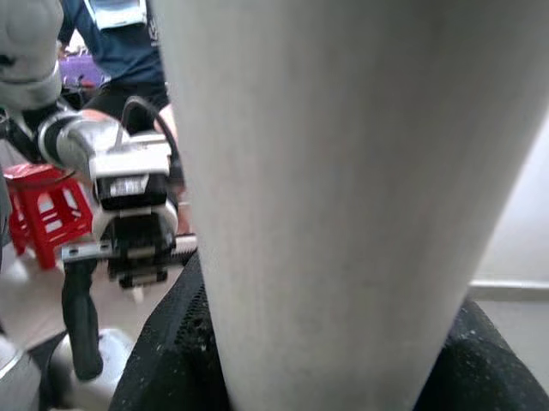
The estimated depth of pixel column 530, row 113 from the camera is 41mm.
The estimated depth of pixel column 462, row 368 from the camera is 61mm.
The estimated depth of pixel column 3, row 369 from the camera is 298mm.
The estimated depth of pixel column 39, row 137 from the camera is 338mm.
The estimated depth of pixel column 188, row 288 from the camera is 70mm.
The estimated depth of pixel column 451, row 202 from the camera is 44mm.
